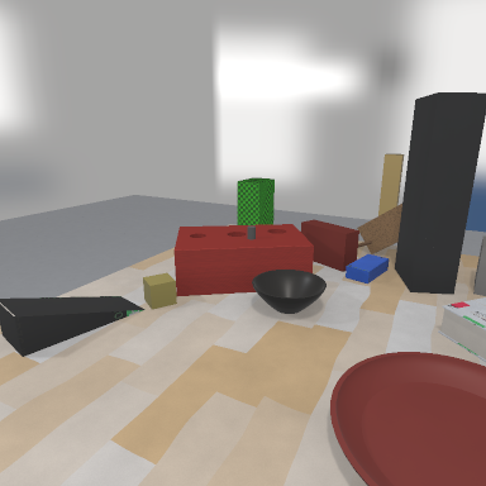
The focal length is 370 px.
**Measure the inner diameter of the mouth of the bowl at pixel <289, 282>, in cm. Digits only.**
7.6

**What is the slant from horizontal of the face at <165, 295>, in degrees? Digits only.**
90

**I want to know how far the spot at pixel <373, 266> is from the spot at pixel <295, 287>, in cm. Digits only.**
12.5

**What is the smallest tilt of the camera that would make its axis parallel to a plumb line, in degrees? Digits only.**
73

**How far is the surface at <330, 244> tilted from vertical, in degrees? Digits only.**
0

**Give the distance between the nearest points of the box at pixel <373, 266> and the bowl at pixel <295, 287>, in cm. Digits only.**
8.2

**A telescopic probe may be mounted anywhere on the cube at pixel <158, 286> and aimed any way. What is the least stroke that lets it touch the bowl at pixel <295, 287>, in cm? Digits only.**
8.4

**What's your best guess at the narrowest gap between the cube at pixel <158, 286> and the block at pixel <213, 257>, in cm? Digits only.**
0.6

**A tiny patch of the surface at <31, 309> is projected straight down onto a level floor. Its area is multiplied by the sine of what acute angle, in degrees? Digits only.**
72

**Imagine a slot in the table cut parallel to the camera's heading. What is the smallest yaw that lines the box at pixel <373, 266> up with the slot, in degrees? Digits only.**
43

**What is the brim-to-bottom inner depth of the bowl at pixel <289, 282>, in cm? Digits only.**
2.7

